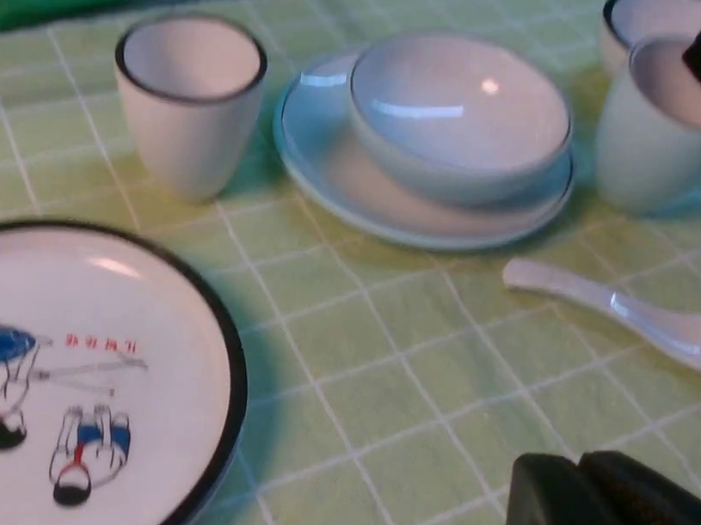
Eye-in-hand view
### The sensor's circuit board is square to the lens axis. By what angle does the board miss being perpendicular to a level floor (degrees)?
46

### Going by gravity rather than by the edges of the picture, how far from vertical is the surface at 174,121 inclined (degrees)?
6

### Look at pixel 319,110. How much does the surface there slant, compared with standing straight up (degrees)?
73

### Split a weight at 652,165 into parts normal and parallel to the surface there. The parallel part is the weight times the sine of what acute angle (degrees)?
74

